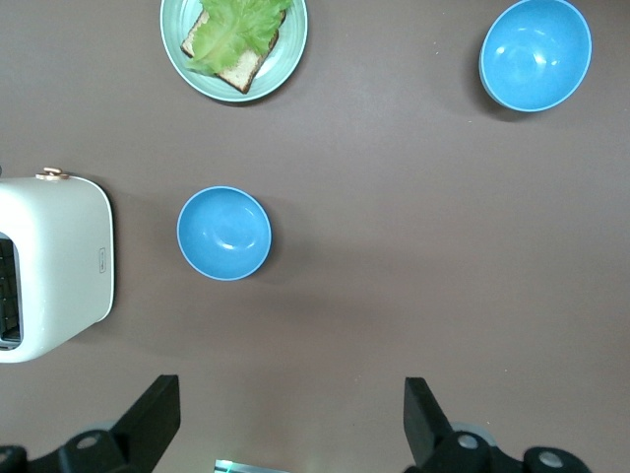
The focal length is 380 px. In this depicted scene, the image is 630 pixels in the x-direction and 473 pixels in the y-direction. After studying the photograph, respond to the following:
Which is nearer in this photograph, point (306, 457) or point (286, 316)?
point (286, 316)

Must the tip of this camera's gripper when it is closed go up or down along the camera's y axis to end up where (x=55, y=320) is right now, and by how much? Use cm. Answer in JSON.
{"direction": "down", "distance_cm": 3.9}

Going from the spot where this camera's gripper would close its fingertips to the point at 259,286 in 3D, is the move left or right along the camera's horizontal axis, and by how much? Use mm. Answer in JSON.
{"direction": "left", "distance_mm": 83}

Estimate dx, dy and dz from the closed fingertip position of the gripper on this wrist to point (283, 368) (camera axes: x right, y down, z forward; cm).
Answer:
(-4.8, 15.0, 47.1)

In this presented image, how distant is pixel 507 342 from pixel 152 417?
24.00 inches

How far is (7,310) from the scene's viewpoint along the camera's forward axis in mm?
484

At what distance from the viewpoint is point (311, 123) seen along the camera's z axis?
1.810 feet

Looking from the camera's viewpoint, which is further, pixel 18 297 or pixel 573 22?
pixel 573 22

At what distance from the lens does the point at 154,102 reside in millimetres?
556

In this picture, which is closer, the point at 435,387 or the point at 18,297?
the point at 18,297

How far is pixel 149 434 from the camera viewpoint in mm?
123

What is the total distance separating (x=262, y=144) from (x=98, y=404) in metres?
0.54

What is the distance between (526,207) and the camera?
0.56m

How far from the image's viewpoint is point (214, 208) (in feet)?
1.85

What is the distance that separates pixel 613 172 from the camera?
1.790ft

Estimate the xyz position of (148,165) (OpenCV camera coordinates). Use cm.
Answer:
(-25.7, -11.5, 57.5)

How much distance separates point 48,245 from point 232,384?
35.5 cm

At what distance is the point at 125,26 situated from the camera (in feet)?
1.76

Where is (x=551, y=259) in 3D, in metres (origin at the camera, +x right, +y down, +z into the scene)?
(0.355, 0.029, 0.576)

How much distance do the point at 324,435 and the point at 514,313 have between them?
0.38 metres

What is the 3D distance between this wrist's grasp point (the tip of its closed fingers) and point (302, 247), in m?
0.43

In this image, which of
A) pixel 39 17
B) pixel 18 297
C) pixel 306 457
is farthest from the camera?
pixel 306 457

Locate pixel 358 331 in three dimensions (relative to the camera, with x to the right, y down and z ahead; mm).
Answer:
(66, 146, 615)

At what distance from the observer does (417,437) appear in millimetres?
128

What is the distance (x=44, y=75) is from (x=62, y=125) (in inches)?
2.86

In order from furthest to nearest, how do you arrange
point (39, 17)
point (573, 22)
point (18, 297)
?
1. point (39, 17)
2. point (573, 22)
3. point (18, 297)

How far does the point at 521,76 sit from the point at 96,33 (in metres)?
0.60
